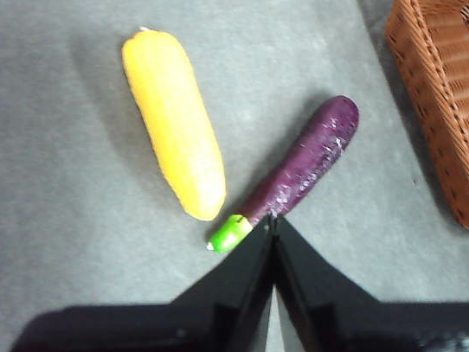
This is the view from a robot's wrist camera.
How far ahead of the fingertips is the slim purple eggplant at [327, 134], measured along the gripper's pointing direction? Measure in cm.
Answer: about 17.9 centimeters
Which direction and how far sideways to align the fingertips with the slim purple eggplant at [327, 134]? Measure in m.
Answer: 0.043 meters to the right
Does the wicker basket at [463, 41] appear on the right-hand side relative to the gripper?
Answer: yes
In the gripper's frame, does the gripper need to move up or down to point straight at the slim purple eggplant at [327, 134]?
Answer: down
